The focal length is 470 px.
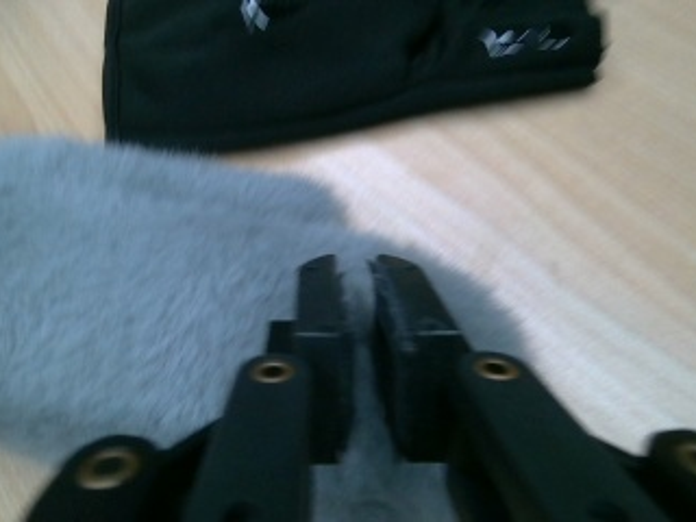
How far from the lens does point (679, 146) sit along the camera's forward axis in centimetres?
16.8

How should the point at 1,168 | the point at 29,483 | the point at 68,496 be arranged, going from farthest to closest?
the point at 1,168 → the point at 29,483 → the point at 68,496

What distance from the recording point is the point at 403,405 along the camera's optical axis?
0.074 m

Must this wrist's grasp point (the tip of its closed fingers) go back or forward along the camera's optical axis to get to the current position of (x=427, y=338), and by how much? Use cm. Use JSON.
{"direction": "back", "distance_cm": 3.8}

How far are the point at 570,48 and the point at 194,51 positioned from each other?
135 millimetres

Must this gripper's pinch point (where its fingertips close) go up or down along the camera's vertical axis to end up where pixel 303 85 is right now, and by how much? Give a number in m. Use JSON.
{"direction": "up", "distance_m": 0.069}

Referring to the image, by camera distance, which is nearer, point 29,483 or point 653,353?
point 29,483

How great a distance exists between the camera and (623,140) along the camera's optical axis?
17.0 cm

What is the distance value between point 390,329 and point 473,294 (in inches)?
2.53

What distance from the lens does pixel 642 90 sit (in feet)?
0.585

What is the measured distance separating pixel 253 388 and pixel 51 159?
0.139 metres

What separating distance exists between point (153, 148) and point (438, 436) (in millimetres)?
141

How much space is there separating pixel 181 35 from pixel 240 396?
15.9 centimetres

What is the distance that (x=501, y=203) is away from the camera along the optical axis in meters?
0.160

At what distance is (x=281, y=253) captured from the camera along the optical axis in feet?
0.445

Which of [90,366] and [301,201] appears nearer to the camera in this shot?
[90,366]

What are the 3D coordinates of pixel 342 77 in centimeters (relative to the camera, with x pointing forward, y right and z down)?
(16.9, -0.2, -6.6)

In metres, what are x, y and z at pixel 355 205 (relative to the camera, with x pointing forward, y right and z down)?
(0.160, 0.002, -0.019)

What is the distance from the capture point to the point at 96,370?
115mm

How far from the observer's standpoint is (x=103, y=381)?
0.371 feet

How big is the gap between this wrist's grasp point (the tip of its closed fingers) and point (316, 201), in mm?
50

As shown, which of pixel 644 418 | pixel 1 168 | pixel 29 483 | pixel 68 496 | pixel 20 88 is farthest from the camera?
pixel 20 88

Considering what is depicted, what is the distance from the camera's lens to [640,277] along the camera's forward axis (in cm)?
14.9

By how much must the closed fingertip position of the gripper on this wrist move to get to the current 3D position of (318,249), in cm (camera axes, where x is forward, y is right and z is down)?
(2.4, -1.0, -1.0)

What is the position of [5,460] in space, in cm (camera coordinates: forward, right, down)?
(11.4, -8.7, 5.1)

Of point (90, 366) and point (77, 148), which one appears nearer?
point (90, 366)

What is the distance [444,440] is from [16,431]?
103 mm
